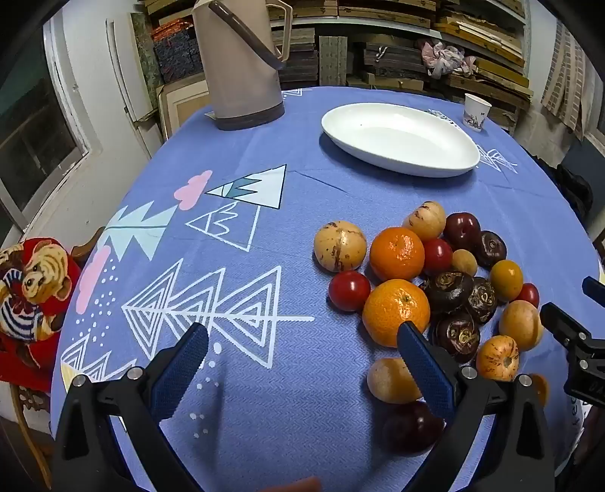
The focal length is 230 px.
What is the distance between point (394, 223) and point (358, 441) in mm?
200

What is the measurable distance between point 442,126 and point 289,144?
0.960 feet

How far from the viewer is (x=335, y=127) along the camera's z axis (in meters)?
0.335

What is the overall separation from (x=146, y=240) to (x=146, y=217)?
45 mm

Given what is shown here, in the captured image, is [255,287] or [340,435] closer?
[340,435]

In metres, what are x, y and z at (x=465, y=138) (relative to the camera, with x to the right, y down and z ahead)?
(0.279, -0.206, 0.291)

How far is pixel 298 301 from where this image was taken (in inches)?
7.29

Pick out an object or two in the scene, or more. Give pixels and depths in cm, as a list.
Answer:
- tall beige flask (242, 64): 30.8 cm

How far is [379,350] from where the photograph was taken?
15.5cm

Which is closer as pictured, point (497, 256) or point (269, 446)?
point (269, 446)

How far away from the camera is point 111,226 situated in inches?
9.93

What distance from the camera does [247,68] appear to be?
0.316 metres

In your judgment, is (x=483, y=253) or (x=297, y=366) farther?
(x=483, y=253)

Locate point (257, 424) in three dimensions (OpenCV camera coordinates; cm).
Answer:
(-3.2, 11.5, 12.8)

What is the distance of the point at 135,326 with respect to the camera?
175 mm

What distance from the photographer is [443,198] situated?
0.804 feet

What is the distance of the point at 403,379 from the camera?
0.365ft

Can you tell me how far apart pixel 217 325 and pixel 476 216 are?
30.6 cm
